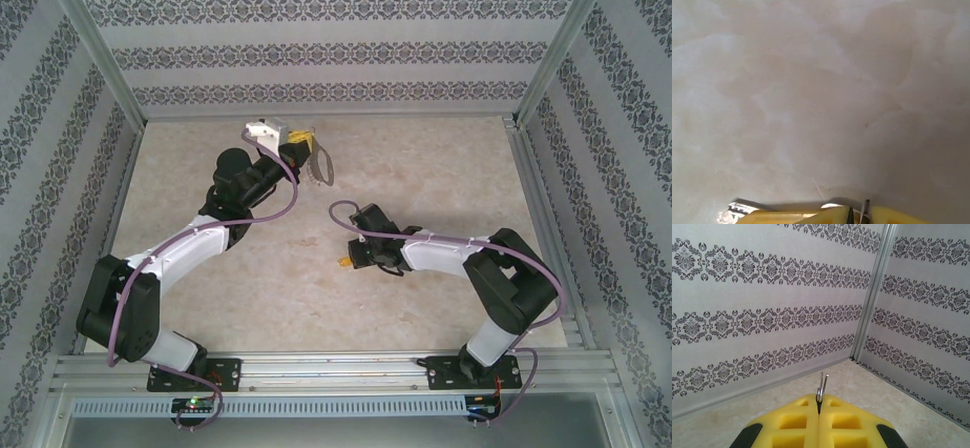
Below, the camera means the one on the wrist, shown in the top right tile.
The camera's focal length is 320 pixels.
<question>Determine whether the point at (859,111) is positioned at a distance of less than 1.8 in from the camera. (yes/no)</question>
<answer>No</answer>
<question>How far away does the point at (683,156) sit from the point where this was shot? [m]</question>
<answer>0.125 m</answer>
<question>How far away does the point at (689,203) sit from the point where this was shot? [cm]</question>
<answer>12.3 cm</answer>
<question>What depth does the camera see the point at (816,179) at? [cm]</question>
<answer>10.7 cm</answer>
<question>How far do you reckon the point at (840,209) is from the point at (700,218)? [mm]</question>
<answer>60 mm</answer>
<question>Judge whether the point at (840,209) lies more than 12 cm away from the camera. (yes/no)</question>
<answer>No</answer>
